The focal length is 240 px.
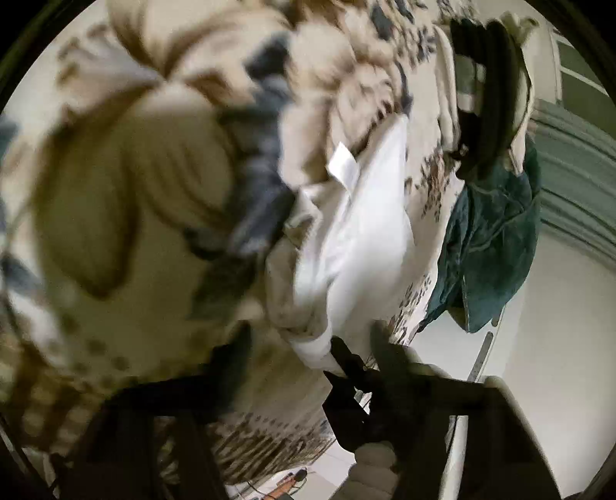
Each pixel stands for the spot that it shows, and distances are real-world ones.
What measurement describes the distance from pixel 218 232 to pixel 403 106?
0.718 ft

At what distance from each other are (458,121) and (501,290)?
0.68 meters

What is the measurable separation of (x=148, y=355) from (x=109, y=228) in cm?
6.6

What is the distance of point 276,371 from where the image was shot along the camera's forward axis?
0.600 feet

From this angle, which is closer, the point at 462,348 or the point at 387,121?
the point at 387,121

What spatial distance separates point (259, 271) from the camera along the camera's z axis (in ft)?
0.43

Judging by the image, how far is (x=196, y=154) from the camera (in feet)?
0.27

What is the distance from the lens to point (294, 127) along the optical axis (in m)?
0.11

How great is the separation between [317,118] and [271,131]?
0.116ft

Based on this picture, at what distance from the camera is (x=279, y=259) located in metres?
0.13

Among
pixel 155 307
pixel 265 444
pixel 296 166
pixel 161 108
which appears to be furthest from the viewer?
pixel 265 444

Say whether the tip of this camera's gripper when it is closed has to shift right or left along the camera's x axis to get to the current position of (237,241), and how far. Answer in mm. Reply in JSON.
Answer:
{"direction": "left", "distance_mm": 35}

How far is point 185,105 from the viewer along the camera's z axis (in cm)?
6.8

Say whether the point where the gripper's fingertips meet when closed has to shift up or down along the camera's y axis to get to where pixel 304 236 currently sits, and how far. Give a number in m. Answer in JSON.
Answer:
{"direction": "up", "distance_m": 0.049}

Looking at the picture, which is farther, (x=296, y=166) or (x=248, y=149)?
(x=296, y=166)

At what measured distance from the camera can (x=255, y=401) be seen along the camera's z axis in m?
0.18

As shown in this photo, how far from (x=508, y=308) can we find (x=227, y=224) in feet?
3.87

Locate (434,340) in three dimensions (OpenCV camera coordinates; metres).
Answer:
(0.487, 0.299, 0.793)

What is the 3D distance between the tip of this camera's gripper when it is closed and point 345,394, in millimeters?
97

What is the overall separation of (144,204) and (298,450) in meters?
0.48

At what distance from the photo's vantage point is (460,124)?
0.918ft

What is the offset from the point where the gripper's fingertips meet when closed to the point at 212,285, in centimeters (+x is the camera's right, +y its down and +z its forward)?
(-4.7, -2.4, -2.0)

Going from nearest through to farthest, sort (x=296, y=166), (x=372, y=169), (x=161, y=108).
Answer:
1. (x=161, y=108)
2. (x=296, y=166)
3. (x=372, y=169)

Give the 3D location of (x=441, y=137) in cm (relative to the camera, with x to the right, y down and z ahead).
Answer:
(22.5, -21.4, 31.3)

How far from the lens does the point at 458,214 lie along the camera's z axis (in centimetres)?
52.4

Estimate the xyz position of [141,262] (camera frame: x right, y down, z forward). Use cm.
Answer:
(-6.8, 0.0, 7.9)

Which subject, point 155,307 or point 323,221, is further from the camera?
point 323,221
